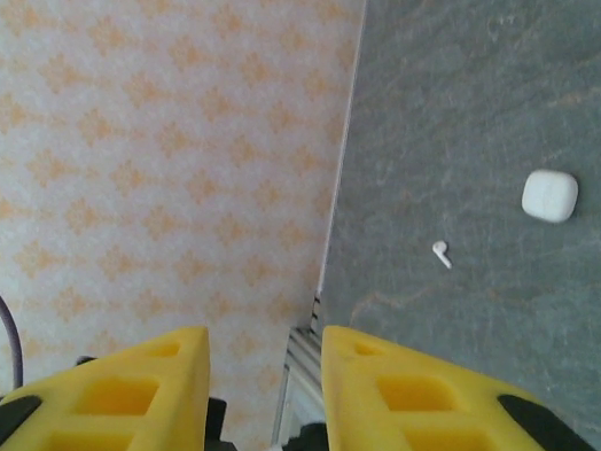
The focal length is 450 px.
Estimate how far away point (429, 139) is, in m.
0.584
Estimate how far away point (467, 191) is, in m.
0.518
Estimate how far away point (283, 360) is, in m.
0.873
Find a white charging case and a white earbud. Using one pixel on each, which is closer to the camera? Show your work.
White charging case: at (549, 195), depth ≈ 40.4 cm
White earbud: at (442, 253), depth ≈ 53.6 cm
Compare the depths: 40.4 < 53.6
Answer: white charging case
